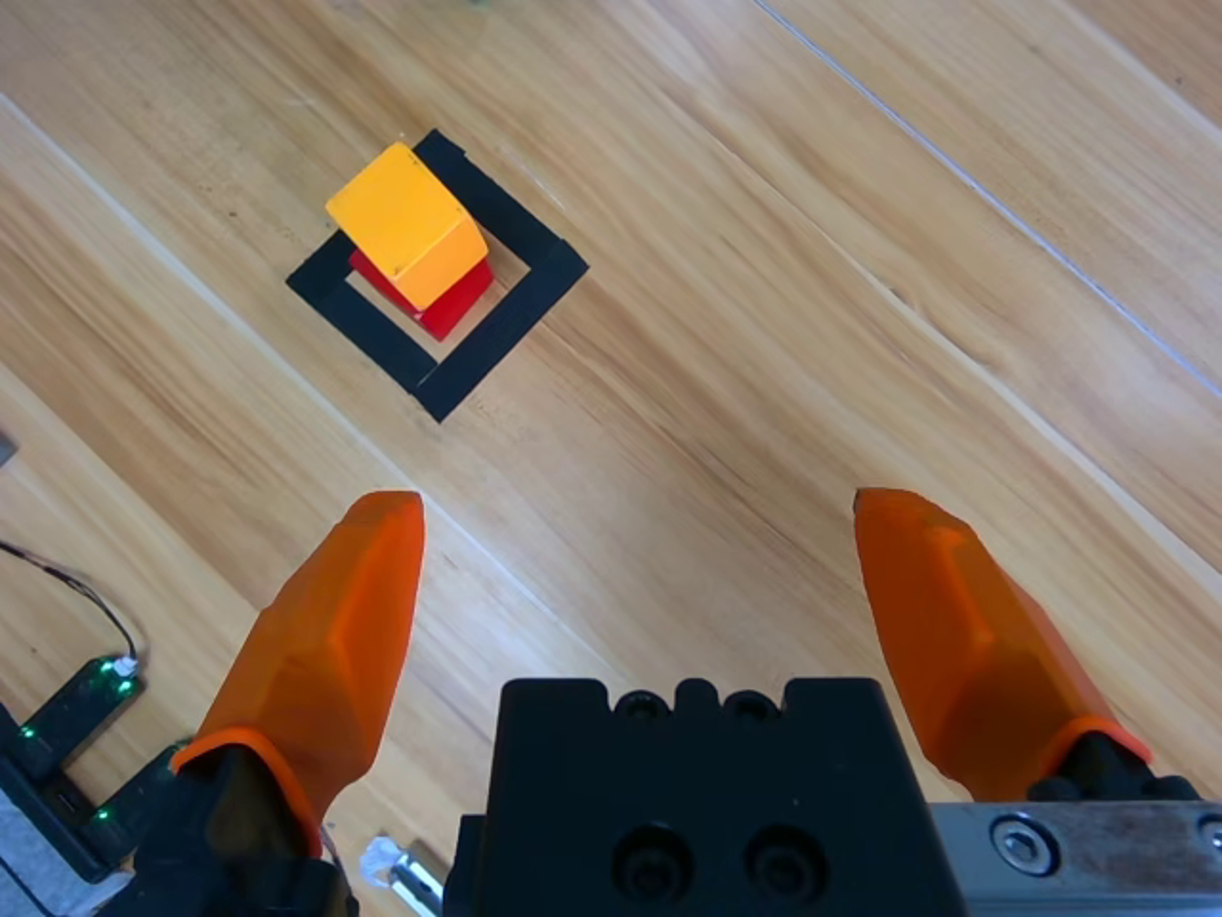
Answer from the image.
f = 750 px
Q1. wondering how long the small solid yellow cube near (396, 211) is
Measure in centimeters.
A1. 5.3cm.

